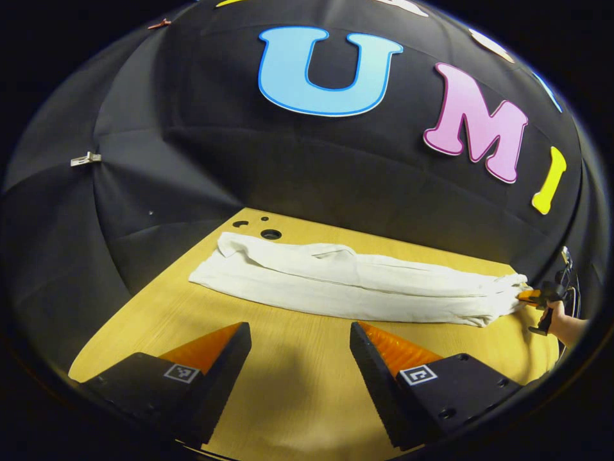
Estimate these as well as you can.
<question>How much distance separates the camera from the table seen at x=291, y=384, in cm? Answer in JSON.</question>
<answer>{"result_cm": 18.2}</answer>
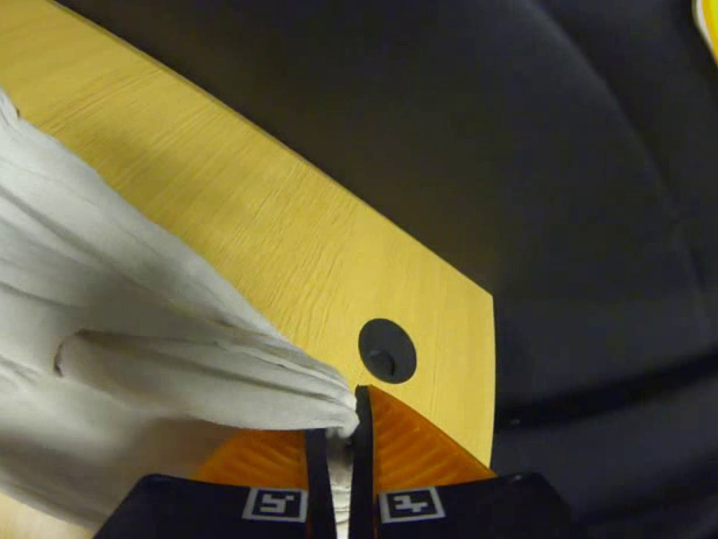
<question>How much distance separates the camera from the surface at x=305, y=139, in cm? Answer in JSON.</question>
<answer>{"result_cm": 28.3}</answer>
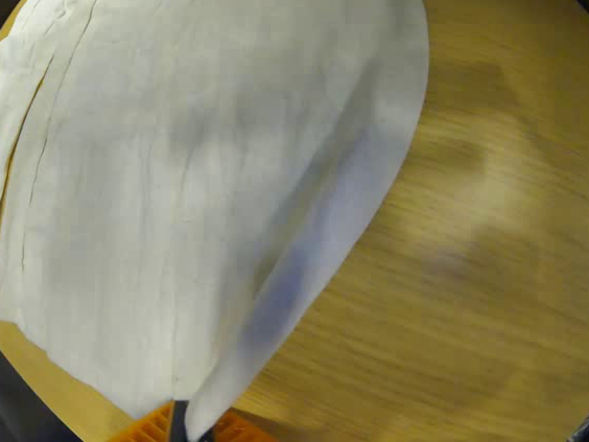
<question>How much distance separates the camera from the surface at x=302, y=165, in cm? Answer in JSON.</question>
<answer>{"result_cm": 12.0}</answer>
